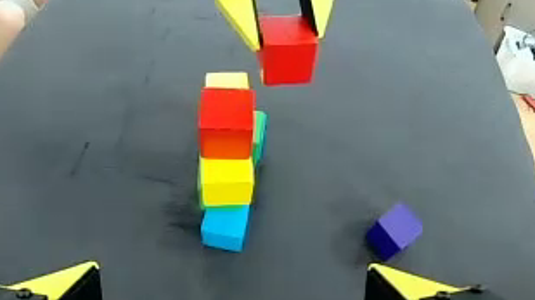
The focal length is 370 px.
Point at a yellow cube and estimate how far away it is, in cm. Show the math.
Location: (224, 179)
Endpoints: (199, 182), (253, 182)
Span in the image = 253 - 199 = 54 px
Real span ≈ 3.2 cm
Depth = focal length × real span / span in the image = 370 × 3.2 / 54 = 21.9 cm
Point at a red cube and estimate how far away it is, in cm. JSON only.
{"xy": [290, 42], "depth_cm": 19.9}
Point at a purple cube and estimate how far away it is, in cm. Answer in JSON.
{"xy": [393, 233], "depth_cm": 25.4}
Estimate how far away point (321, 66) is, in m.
0.404
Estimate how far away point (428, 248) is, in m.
0.275
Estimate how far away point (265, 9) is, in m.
0.468
